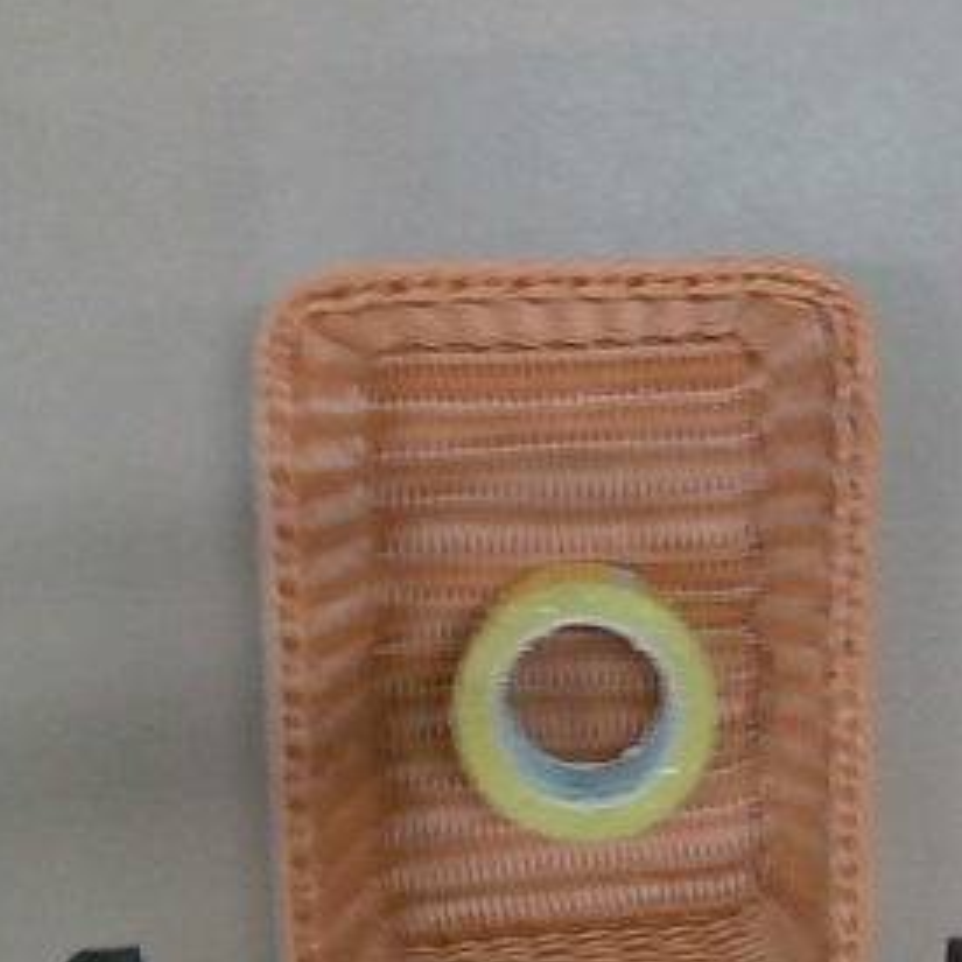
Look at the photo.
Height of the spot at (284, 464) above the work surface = 5.8 centimeters
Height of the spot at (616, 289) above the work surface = 5.2 centimeters
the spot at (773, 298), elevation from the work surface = 5.1 centimeters
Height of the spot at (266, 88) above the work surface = 0.0 centimeters
